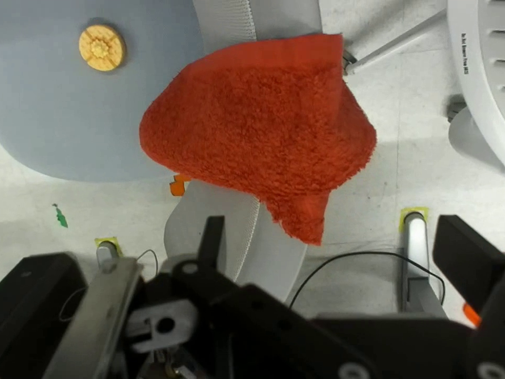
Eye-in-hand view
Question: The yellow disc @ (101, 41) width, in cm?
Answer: 7.3 cm

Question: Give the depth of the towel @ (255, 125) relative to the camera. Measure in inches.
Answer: 10.2 in

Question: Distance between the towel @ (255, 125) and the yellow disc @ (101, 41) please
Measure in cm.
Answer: 48.9 cm

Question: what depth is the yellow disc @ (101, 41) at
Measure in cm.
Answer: 62.6 cm

